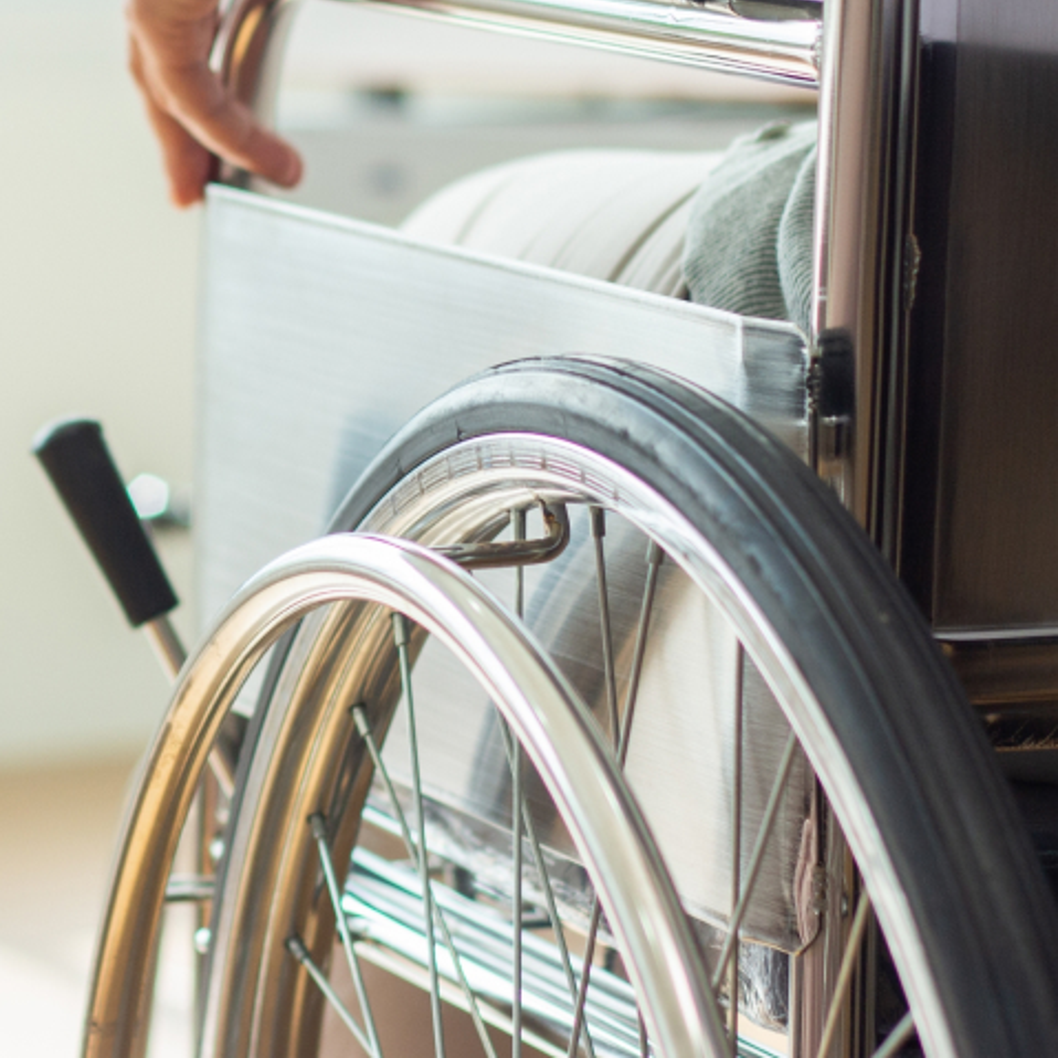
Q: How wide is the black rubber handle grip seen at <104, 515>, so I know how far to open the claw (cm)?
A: 2.7 cm
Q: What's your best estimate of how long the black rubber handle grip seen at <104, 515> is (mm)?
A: 98 mm
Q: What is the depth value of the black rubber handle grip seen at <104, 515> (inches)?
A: 55.0 in
